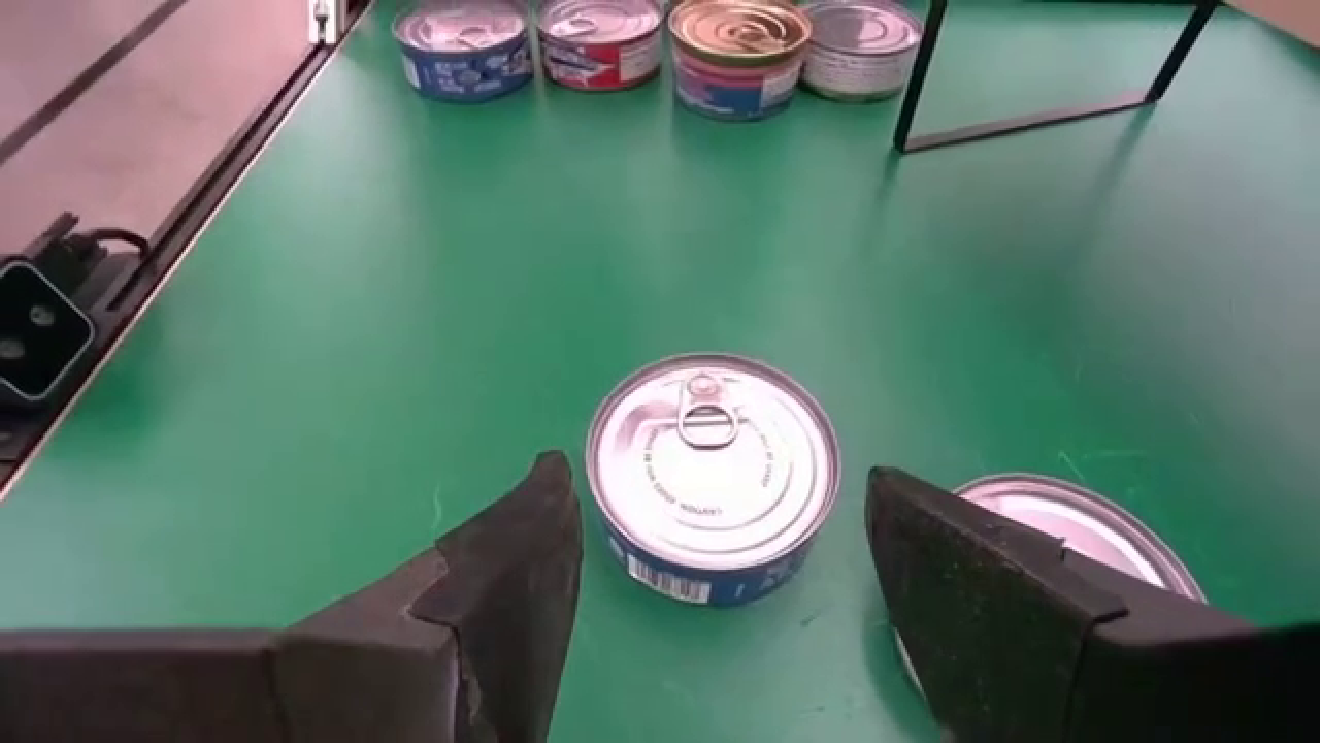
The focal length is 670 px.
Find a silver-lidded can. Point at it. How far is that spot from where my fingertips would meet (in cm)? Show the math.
Where the fingertips would meet: at (732, 491), depth ~ 10.9 cm
Silver-lidded can: at (710, 473), depth ~ 22.7 cm
Ahead = object depth - fingertip depth = 22.7 - 10.9 = 11.8 cm
Right of the fingertips ~ 0.4 cm
Down from the fingertips ~ 1.4 cm
Distance = sqrt(ahead**2 + right**2 + down**2) = sqrt(11.8**2 + 0.4**2 + 1.4**2) = 11.9 cm
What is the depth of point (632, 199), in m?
0.374
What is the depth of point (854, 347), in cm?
30.4
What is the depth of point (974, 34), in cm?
51.2
